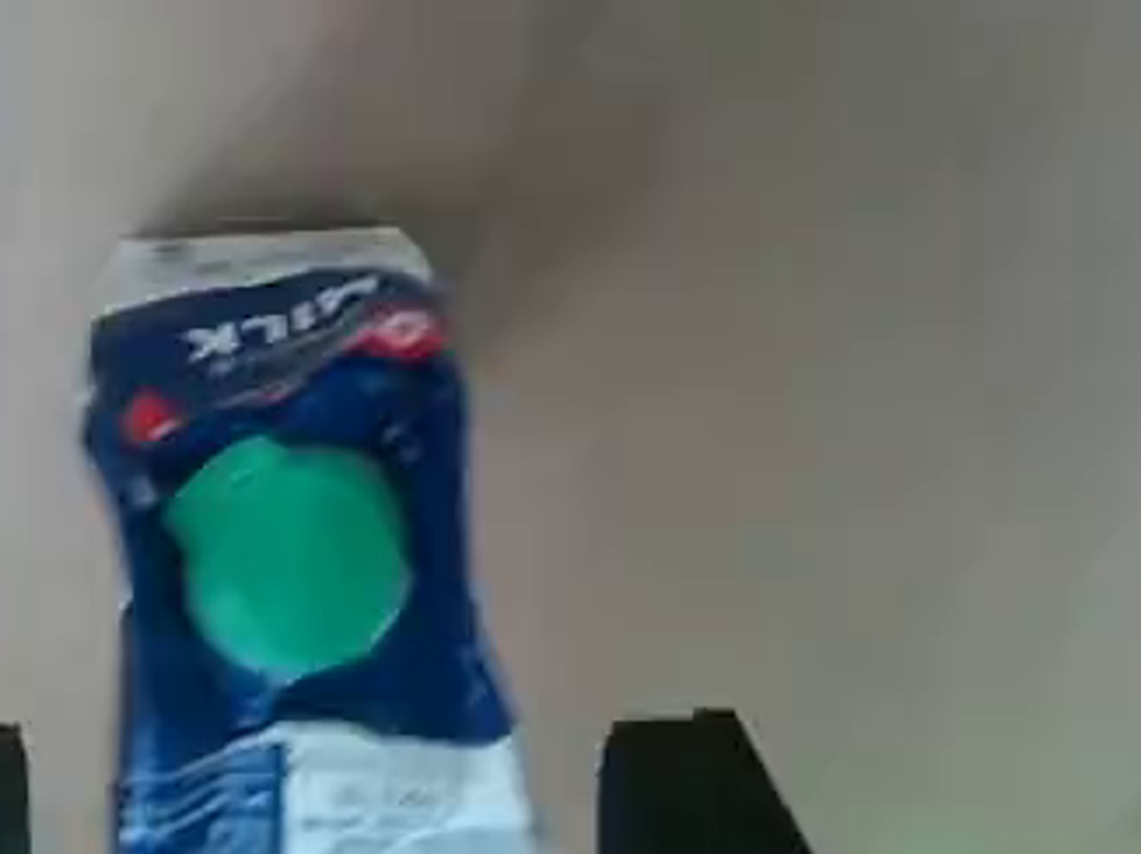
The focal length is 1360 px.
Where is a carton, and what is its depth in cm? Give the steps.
Position in the image: (208, 740)
Edges: (128, 578), (471, 560)
Apparent size = √((471 - 128)² + (578 - 560)²) = 343 px
Actual size ≈ 5.0 cm
Depth = focal length × actual size / apparent size = 1360 × 5.0 / 343 = 19.8 cm
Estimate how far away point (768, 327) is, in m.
0.400
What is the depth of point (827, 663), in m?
0.432
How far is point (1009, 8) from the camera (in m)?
0.384
